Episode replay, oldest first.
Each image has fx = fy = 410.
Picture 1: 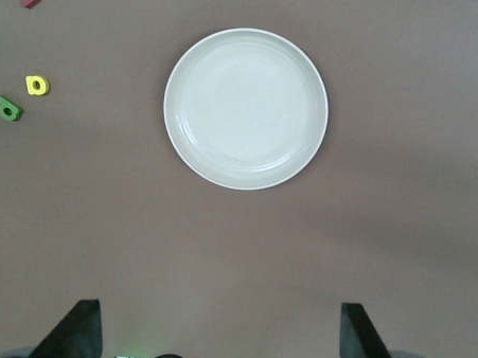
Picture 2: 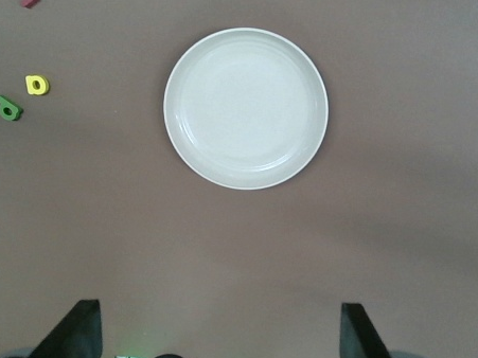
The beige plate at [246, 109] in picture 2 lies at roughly fifty-one centimetres from the camera.
